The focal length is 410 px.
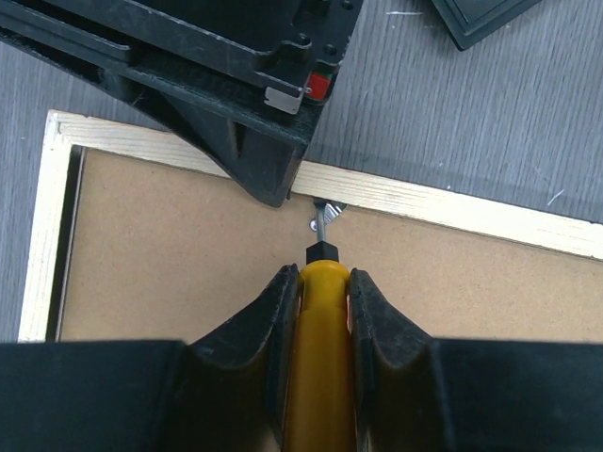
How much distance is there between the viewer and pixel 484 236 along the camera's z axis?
18.4 centimetres

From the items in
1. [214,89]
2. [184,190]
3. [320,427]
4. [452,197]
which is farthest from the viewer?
[184,190]

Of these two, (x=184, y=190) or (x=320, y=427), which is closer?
(x=320, y=427)

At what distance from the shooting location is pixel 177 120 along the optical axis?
147 millimetres

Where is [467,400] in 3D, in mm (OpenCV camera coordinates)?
(13, 14, 31)

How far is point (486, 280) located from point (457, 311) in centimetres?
2.0

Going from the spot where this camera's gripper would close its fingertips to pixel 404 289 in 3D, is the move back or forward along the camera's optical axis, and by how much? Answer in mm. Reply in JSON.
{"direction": "forward", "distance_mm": 43}

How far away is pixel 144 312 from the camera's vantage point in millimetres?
214

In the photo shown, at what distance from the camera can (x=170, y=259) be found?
0.209m

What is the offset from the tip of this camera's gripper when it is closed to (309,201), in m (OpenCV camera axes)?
(-0.004, -0.030, 0.047)

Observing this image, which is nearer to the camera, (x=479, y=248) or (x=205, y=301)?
(x=479, y=248)

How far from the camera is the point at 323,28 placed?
0.106 m

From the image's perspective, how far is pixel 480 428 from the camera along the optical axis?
2.9cm

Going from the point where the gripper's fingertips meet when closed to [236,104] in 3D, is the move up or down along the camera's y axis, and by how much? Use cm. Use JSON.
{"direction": "up", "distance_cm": 5.2}

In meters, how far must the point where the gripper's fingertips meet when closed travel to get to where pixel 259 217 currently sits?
0.063

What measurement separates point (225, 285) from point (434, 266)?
0.103 meters

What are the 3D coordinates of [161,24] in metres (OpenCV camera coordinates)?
(-0.031, -0.045, 0.093)

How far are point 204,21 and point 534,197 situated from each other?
167 mm

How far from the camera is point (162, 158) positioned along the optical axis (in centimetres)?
19.6

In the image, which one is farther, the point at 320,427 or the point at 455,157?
the point at 455,157

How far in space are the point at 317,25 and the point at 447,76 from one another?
0.107 m

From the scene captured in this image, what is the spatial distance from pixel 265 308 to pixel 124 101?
81 mm

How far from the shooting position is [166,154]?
0.641ft

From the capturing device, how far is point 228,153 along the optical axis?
15.7 centimetres

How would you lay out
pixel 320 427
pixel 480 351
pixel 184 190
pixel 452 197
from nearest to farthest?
pixel 480 351 < pixel 320 427 < pixel 452 197 < pixel 184 190

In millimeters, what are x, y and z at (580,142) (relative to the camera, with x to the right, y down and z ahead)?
(132, -39, 182)

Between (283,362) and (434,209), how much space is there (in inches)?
4.66
